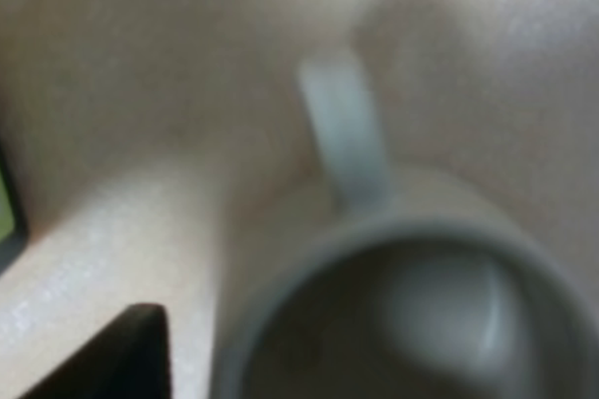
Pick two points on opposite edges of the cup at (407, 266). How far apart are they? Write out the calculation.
Physical size ≈ 5.7 cm
Endpoints: (232, 266), (556, 266)
Size in pixels = 556 - 232 = 324 px
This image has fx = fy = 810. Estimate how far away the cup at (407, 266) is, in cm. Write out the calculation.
Distance from the camera = focal length · physical size / size in pixels = 810 · 5.7 / 324 = 14.2 cm
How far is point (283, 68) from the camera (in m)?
0.136
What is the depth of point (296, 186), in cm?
14.1
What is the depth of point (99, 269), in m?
0.144
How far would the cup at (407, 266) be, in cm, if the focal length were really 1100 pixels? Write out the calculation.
Distance from the camera = focal length · physical size / size in pixels = 1100 · 5.7 / 324 = 19.4 cm
